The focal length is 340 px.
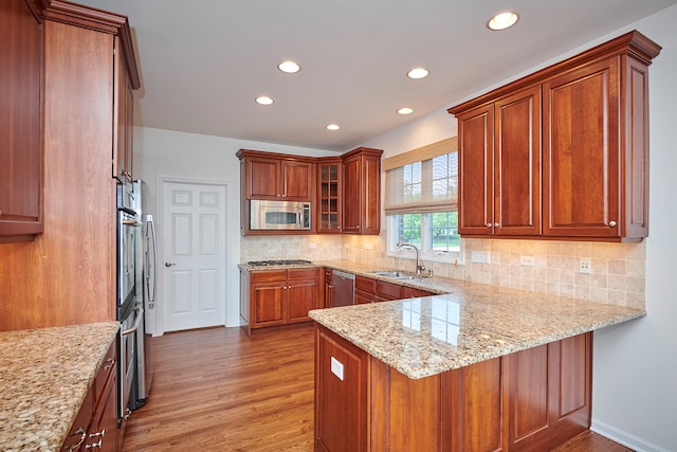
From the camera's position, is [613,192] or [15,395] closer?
[15,395]

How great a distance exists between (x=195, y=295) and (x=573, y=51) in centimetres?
474

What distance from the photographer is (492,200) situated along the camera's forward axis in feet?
8.23

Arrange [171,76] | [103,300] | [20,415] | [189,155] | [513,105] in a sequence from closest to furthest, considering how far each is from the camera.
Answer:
[20,415] → [103,300] → [513,105] → [171,76] → [189,155]

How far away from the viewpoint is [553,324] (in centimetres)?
175

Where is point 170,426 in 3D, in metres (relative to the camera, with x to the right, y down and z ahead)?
(-1.16, 1.38, 2.34)

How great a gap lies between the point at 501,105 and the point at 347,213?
8.69 feet

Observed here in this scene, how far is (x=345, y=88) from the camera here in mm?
3025

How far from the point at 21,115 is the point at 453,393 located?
227 centimetres

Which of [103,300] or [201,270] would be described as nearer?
[103,300]

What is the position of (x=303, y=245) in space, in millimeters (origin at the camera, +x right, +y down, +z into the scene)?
(-547, 294, 5223)

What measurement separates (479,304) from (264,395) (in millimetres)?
1847

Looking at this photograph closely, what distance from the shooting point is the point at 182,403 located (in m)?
2.63

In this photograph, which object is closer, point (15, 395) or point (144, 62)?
point (15, 395)

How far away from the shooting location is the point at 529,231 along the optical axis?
7.43 ft

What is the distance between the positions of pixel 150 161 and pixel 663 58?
4.85m

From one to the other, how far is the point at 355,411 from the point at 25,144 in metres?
1.86

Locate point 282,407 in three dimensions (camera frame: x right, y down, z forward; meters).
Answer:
(-0.43, 1.39, 2.60)

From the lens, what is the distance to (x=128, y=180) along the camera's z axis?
7.32 feet

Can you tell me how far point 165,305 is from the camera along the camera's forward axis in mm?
4387

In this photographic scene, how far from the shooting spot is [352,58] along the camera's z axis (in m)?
2.49

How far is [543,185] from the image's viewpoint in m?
2.18

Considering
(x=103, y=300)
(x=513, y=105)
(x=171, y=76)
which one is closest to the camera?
(x=103, y=300)
